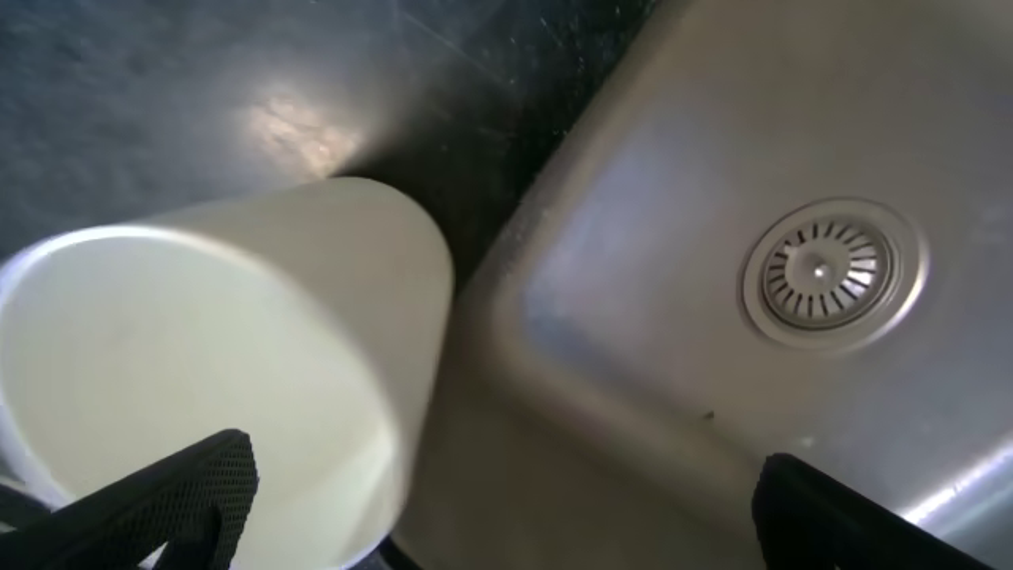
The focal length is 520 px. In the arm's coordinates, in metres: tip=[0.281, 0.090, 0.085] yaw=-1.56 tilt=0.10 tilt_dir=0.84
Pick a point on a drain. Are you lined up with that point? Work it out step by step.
Drain: pixel (839, 262)
Going straight down, the gripper lands at: (528, 290)
Offset right in the image ≈ 0.095 m
Offset up in the image ≈ 0.015 m
Image right, in the arm's axes = (cos(yaw), sin(yaw)) = (cos(-1.56), sin(-1.56)) = (0.011, -1.000)
Image up, in the arm's axes = (-sin(yaw), cos(yaw)) = (1.000, 0.011)
Move = offset right × image right + offset up × image up = 0.095 × (0.011, -1.000) + 0.015 × (1.000, 0.011) = (0.016, -0.095) m
Target = tip + move = (0.281, 0.090) + (0.016, -0.095) = (0.297, -0.005) m
Distance to move = √(0.016² + (-0.095)²) = 0.096 m
Lined up (within 0.02 m)? 0.096 ≥ 0.02, so no
